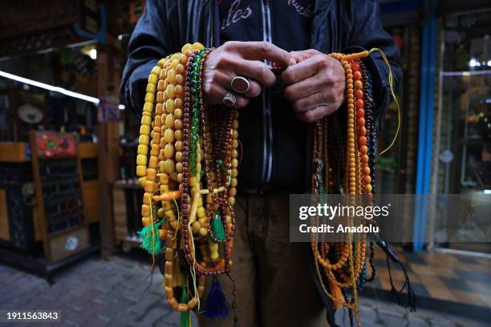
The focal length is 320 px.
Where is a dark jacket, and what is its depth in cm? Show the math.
Position in the image: (256, 137)
Opposite edges: (128, 58), (388, 94)
Apparent span = √((388 − 128)² + (94 − 58)²) = 262 px
Physical span ≈ 39.0 cm
Distance = focal length × physical span / apparent span = 320 × 39.0 / 262 = 47.6 cm
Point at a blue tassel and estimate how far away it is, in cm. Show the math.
Position in the image: (217, 301)
Opposite edges: (215, 276), (217, 316)
Apparent span = √((217 − 215)² + (316 − 276)²) = 40 px
Physical span ≈ 6.2 cm
Distance = focal length × physical span / apparent span = 320 × 6.2 / 40 = 49.6 cm
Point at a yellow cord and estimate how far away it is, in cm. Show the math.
Position in the image: (393, 97)
Opposite edges: (381, 50), (391, 147)
Apparent span = √((391 − 381)² + (147 − 50)²) = 98 px
Physical span ≈ 13.4 cm
Distance = focal length × physical span / apparent span = 320 × 13.4 / 98 = 43.8 cm
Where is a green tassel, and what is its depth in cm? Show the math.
Position in the image: (151, 238)
Opposite edges: (150, 225), (151, 253)
Apparent span = √((151 − 150)² + (253 − 225)²) = 28 px
Physical span ≈ 3.7 cm
Distance = focal length × physical span / apparent span = 320 × 3.7 / 28 = 42.3 cm
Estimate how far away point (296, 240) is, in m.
0.485
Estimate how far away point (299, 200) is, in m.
0.476
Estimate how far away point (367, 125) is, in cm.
43.8
